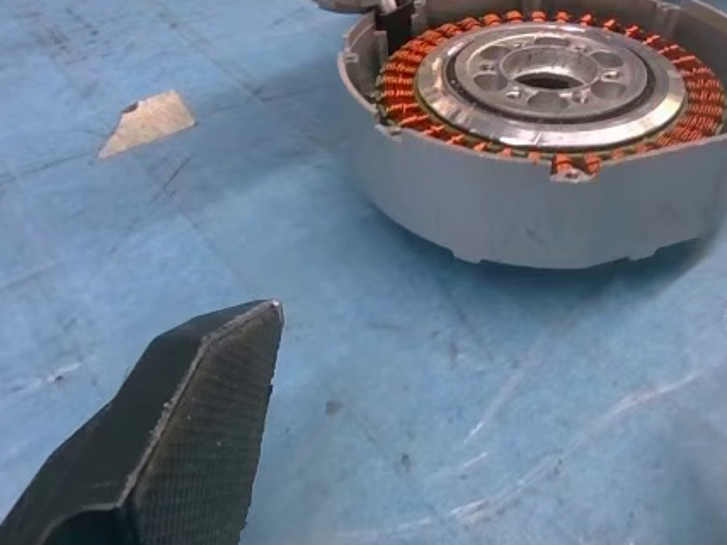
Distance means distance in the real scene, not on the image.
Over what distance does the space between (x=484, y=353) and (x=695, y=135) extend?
0.199ft

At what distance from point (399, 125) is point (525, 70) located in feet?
0.132

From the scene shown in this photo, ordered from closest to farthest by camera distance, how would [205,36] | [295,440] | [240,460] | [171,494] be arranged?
[171,494] < [240,460] < [295,440] < [205,36]

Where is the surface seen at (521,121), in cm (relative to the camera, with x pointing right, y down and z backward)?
(3.2, -3.0, -13.2)

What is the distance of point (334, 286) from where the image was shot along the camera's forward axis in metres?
0.143

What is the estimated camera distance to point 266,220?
161 millimetres

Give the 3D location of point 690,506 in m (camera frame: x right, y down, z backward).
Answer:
(0.052, 0.037, -0.100)

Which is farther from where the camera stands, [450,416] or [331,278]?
[331,278]

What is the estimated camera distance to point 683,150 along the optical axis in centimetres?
11.1

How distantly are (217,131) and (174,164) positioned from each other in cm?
1.7

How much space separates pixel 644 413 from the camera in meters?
0.113

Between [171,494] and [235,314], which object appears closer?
[171,494]

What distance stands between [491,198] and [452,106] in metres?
0.030

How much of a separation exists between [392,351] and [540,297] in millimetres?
33

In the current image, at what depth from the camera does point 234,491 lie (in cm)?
8.7

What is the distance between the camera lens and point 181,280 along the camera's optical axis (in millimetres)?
148

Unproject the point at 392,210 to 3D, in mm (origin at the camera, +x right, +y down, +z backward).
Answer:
(6, -13, -138)

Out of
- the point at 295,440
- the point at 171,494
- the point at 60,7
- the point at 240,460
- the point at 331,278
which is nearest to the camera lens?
the point at 171,494

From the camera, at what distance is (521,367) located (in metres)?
0.123

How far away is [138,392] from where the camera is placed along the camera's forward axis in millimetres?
74

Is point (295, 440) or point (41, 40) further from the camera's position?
point (41, 40)

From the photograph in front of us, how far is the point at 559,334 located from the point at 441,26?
0.089 meters

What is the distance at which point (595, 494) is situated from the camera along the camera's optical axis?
10.3 cm
